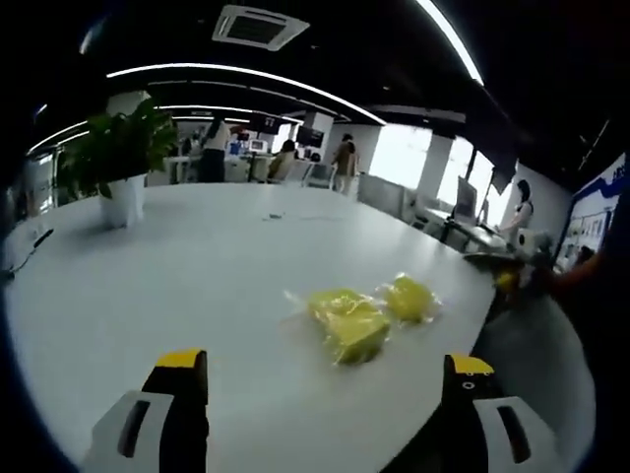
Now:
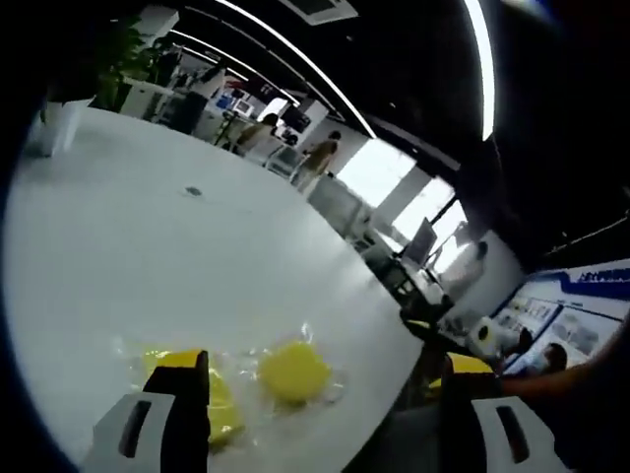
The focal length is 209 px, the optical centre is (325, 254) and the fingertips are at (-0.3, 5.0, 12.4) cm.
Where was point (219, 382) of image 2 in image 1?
[365, 303]
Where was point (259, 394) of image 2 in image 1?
[389, 313]
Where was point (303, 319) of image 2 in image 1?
[397, 272]
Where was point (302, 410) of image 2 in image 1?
[421, 321]
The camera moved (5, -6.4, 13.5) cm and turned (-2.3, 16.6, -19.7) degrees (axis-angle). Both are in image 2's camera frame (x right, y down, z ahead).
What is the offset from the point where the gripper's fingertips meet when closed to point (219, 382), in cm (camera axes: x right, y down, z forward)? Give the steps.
Match in image 1: (365, 303)
Lens distortion: too large to triangulate
Depth by eye: about 17.1 cm
Right of the camera: about -11.4 cm
Down from the camera: about 13.8 cm
From the fingertips = (right, down, depth) - fingertips = (-11.4, 13.8, 17.1) - (-0.3, 5.0, 12.4) = (-11.1, 8.8, 4.7) cm
If I closed now, would that point be between the fingertips? no
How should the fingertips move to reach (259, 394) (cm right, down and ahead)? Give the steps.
Match in image 1: (389, 313)
Lens distortion: too large to triangulate
Depth by eye: about 19.3 cm
Right of the camera: about -7.7 cm
Down from the camera: about 16.2 cm
From the fingertips = (right, down, depth) - fingertips = (-7.7, 16.2, 19.3) - (-0.3, 5.0, 12.4) = (-7.4, 11.2, 6.9) cm
If I closed now, would that point be between the fingertips? no
